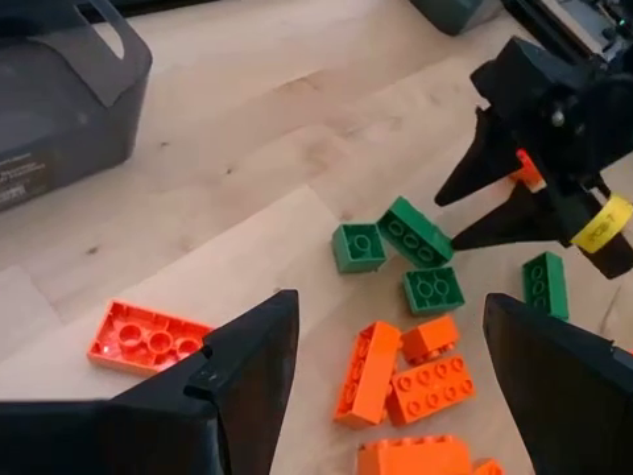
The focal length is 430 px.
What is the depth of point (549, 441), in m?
0.08
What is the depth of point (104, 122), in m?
0.25
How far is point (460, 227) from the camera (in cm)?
41.0
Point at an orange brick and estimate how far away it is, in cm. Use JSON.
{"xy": [430, 341], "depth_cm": 30.0}
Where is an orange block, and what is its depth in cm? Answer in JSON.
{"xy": [360, 411], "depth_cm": 25.9}
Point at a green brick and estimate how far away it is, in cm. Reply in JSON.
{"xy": [409, 231], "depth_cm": 35.4}
